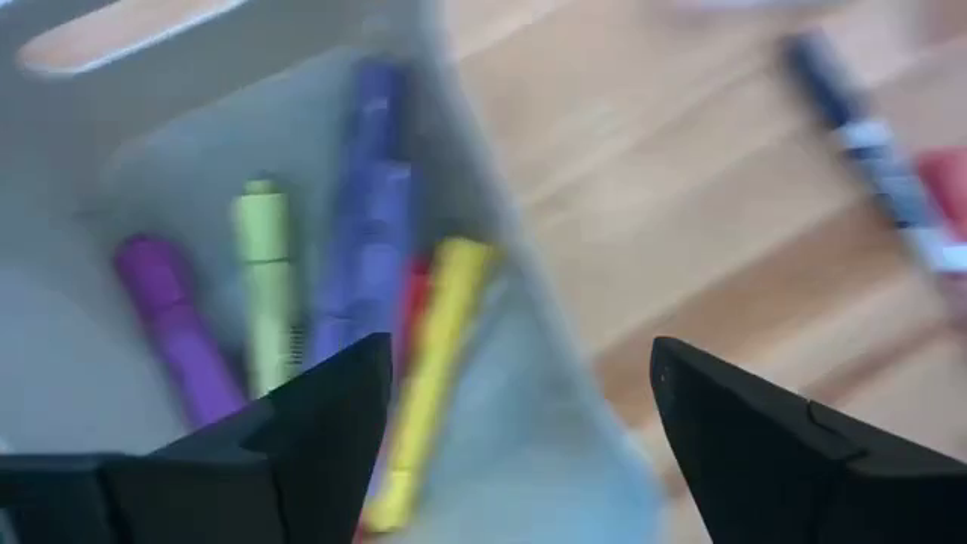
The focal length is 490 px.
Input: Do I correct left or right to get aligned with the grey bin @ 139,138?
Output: Left.
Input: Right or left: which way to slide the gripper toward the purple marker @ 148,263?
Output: Left.
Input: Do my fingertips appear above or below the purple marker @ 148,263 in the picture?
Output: Below.
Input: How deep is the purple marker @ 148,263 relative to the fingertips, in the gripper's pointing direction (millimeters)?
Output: 60 mm.
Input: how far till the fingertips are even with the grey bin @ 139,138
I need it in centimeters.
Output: 7.9 cm.
